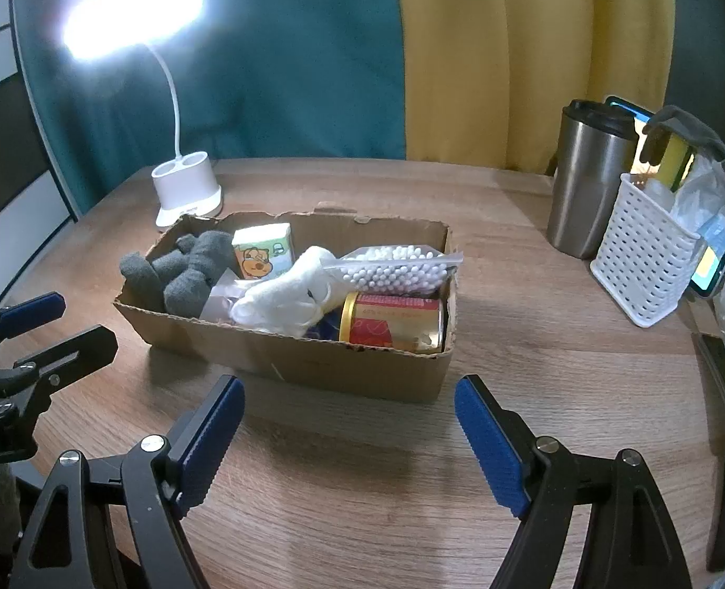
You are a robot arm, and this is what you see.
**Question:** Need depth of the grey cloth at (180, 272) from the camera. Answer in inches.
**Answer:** 9.9

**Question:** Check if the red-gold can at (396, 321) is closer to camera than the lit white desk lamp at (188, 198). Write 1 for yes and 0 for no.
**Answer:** 1

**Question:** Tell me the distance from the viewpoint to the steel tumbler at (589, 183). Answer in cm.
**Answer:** 24.7

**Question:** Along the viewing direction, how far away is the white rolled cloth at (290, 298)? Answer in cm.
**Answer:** 20.4

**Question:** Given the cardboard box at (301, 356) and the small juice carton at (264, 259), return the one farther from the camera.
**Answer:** small juice carton

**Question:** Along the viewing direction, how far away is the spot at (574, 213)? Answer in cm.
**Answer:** 27.9

